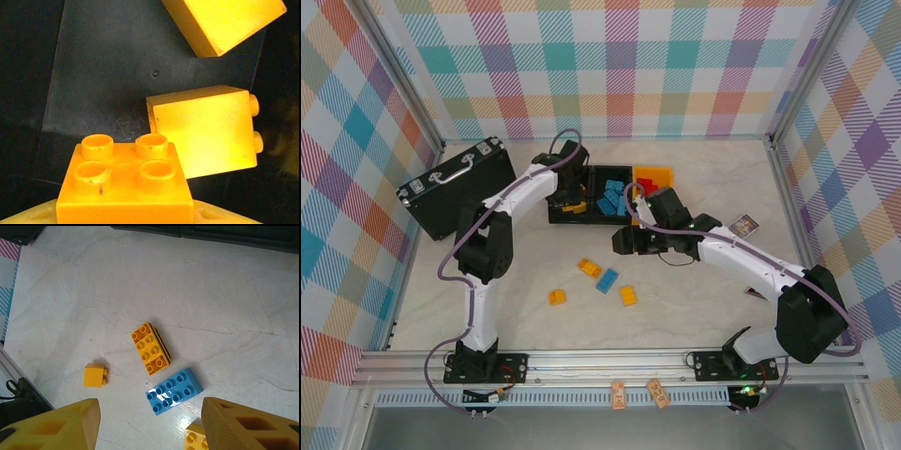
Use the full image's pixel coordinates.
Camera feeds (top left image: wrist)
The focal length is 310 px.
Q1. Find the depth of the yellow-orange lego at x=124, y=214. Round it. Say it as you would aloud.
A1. seven centimetres

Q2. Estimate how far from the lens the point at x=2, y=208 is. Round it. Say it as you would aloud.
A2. eleven centimetres

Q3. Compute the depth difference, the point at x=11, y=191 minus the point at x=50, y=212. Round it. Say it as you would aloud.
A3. four centimetres

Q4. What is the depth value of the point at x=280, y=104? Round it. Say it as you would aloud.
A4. thirteen centimetres

